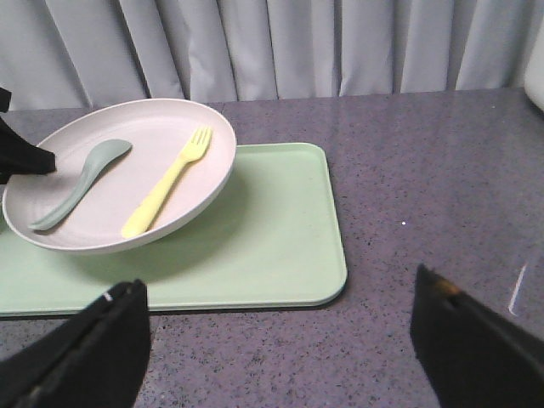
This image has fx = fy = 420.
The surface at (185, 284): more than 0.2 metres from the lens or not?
yes
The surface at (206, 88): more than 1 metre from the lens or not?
no
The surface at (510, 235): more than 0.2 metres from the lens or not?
yes
